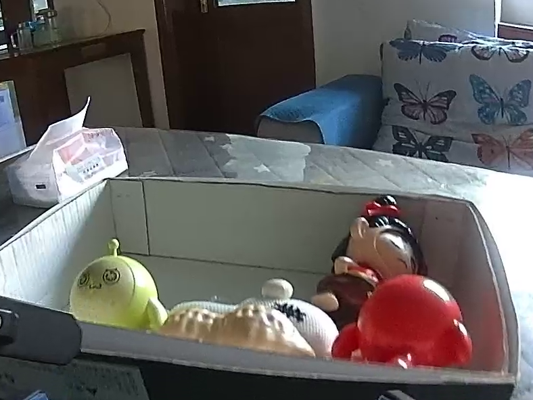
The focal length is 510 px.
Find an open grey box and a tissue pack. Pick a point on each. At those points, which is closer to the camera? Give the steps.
Open grey box: at (492, 277), depth ≈ 20.9 cm
Tissue pack: at (76, 162), depth ≈ 52.2 cm
Comparison: 20.9 < 52.2
Closer to the camera: open grey box
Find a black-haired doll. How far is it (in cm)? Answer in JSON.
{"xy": [382, 244], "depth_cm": 28.2}
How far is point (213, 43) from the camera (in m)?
2.355
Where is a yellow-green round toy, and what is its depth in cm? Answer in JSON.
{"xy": [115, 288], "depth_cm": 25.4}
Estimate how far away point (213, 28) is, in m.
2.317
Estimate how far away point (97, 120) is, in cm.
277.3
